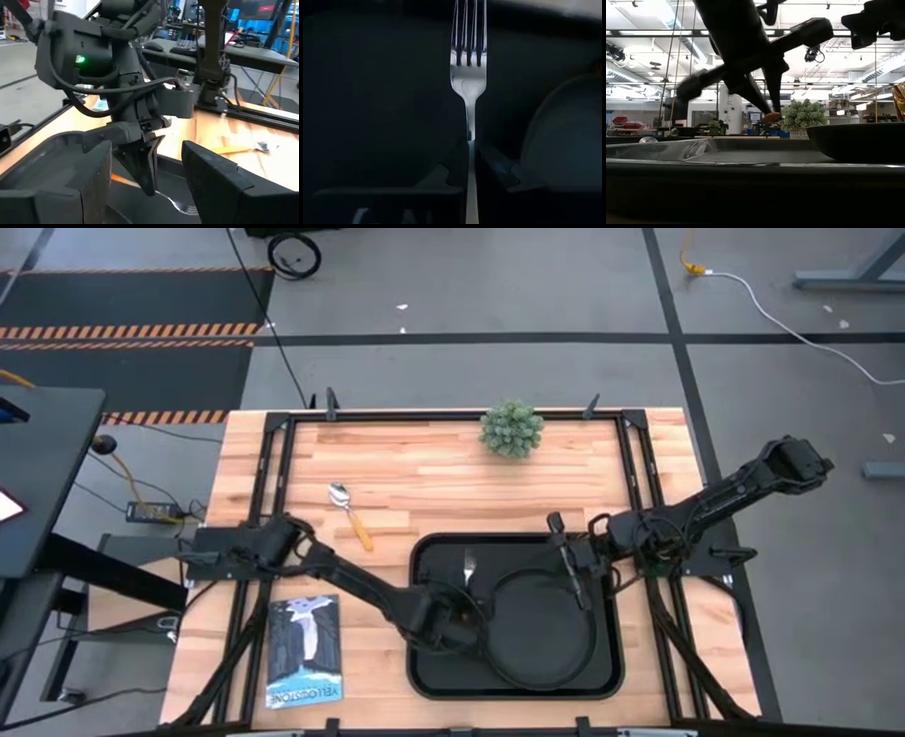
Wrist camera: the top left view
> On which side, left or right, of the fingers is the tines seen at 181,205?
right
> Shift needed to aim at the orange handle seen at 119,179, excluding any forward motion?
3.0 cm to the left, 17.1 cm down
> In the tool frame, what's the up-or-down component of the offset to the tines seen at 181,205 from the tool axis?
18.9 cm down
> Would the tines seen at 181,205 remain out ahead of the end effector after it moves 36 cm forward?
no
